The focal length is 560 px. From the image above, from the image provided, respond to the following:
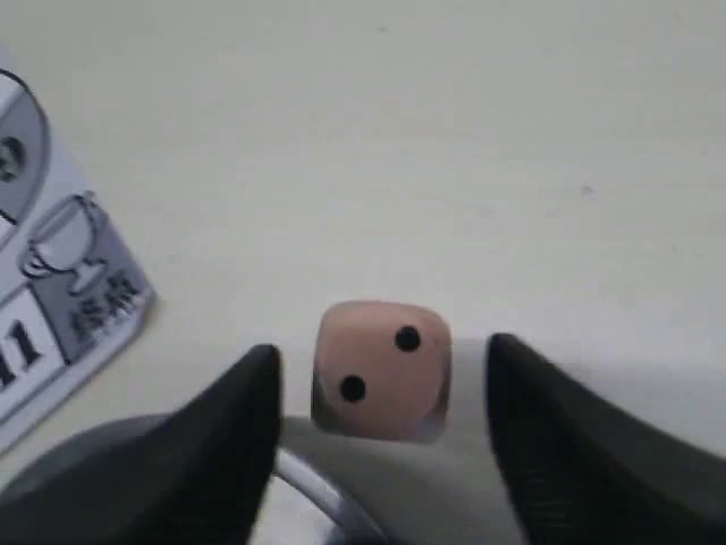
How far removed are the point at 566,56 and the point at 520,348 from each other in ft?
0.474

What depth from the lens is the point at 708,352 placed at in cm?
17.5

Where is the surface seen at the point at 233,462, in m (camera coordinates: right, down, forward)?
(-0.020, 0.032, 0.085)

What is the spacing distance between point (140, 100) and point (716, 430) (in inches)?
10.20

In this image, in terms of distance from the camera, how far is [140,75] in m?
0.264

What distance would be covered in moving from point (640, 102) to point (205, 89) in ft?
0.582

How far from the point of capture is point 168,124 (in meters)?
0.253

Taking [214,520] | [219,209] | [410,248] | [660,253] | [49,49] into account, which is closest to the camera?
[214,520]

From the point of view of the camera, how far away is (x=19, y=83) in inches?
11.15

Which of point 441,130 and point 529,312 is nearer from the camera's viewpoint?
point 529,312

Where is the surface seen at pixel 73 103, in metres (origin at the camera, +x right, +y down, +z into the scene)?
(-0.139, -0.070, 0.271)

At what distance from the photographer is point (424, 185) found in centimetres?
21.4

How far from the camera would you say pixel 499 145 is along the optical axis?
209mm

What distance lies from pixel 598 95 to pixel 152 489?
196 millimetres

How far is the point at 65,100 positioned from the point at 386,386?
24.1 centimetres

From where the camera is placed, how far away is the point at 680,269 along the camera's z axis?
0.183 m

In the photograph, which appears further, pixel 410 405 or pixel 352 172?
pixel 352 172

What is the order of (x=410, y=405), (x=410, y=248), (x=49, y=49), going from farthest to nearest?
(x=49, y=49)
(x=410, y=248)
(x=410, y=405)

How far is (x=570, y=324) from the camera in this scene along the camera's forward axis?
188 mm

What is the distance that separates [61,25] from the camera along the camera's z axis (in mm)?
284

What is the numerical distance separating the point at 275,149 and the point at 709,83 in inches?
6.40

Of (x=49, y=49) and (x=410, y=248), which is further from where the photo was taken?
(x=49, y=49)

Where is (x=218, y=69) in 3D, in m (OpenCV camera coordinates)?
(-0.064, -0.081, 0.252)
